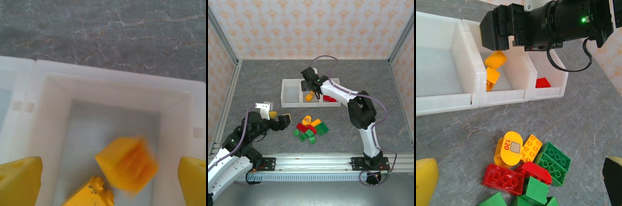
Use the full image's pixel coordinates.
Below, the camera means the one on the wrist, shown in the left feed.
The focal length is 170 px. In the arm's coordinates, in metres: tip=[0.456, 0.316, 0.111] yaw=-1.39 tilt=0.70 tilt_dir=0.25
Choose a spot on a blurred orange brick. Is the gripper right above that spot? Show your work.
Blurred orange brick: pixel (128, 165)
Going straight down, the gripper lands at: (113, 158)
Error right in the picture ≈ 0.011 m
Error up in the picture ≈ -0.005 m
Picture right, in the arm's axes = (cos(yaw), sin(yaw)) = (cos(-1.39), sin(-1.39)) = (0.180, -0.984)
Picture up, in the arm's axes = (-sin(yaw), cos(yaw)) = (0.984, 0.180)
Move = error right × picture right + error up × picture up = 0.011 × (0.180, -0.984) + (-0.005) × (0.984, 0.180) = (-0.003, -0.012) m
Goal = tip + move = (0.456, 0.316) + (-0.003, -0.012) = (0.453, 0.304) m
Distance to move = √((-0.003)² + (-0.012)²) = 0.012 m
Lined up (within 0.02 m)? 0.012 < 0.02, so yes
